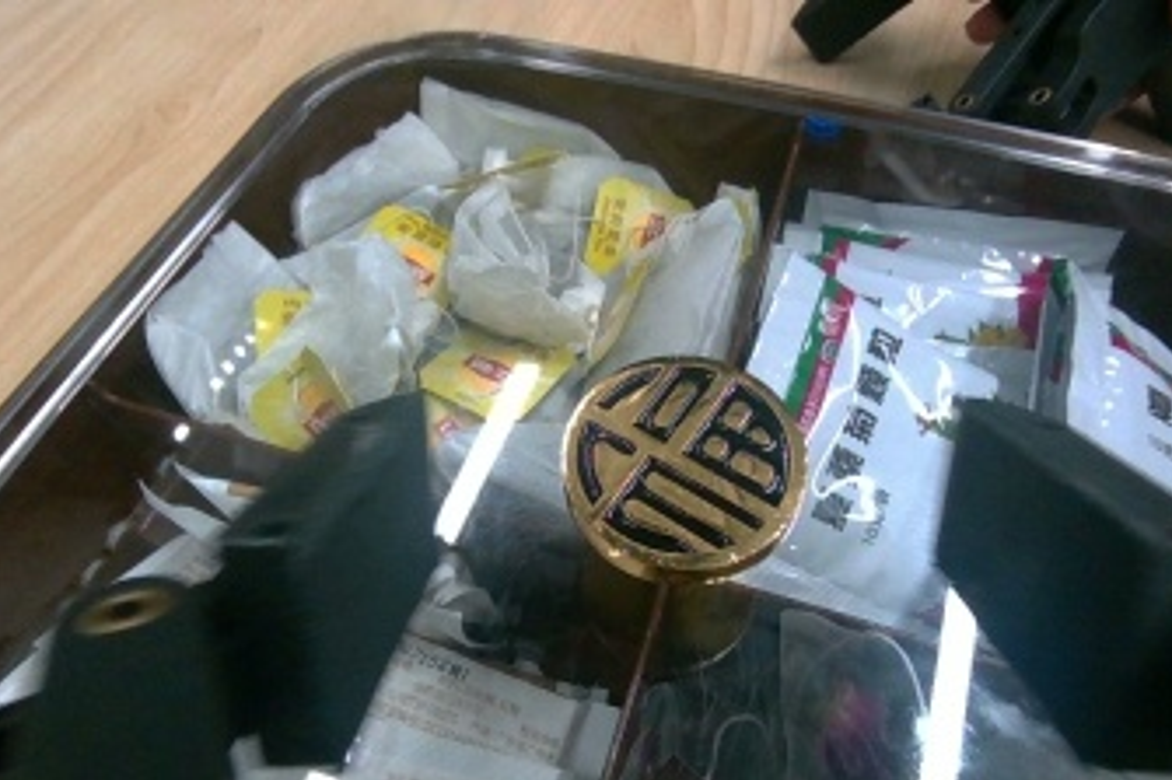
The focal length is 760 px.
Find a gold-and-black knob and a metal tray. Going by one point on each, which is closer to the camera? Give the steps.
Gold-and-black knob: at (683, 466), depth ≈ 10.1 cm
Metal tray: at (89, 351), depth ≈ 15.1 cm
Comparison: 10.1 < 15.1
Closer to the camera: gold-and-black knob
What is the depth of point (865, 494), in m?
0.146
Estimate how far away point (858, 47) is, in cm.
30.7
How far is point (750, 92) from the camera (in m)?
0.194
